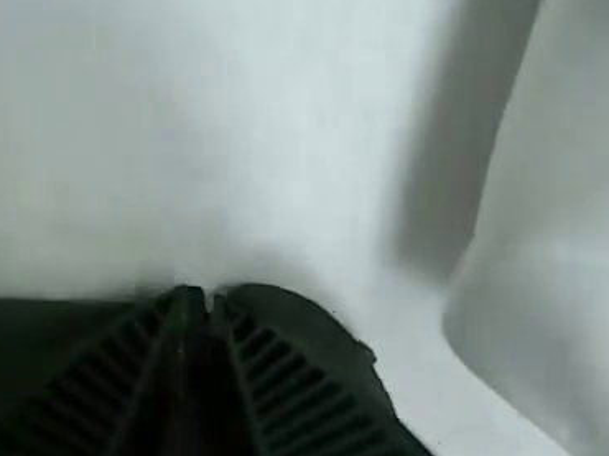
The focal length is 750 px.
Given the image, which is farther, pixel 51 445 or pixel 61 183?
pixel 61 183

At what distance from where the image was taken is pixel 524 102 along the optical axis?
4.22 inches

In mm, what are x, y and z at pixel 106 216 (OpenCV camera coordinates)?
(-33, -2, 123)

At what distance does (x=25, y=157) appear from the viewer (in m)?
0.118

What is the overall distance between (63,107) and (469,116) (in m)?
0.064

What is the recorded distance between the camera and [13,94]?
11.4cm

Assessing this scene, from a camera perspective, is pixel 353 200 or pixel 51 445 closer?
pixel 51 445

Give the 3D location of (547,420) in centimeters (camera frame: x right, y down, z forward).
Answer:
(3.4, 2.7, 11.2)

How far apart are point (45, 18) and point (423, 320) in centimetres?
8.0

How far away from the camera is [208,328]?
124 millimetres

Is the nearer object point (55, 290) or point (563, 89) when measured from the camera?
point (563, 89)

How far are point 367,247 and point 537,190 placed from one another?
0.032 m

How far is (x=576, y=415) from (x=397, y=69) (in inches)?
2.16

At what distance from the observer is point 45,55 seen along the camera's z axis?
11.2 cm

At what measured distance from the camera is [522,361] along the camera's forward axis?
110mm

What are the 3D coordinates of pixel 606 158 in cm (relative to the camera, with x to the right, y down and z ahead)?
(3.8, -0.9, 9.9)

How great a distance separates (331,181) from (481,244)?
0.084 ft

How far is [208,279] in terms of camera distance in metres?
0.128

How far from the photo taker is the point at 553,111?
10.3cm

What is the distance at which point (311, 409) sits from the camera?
100 millimetres
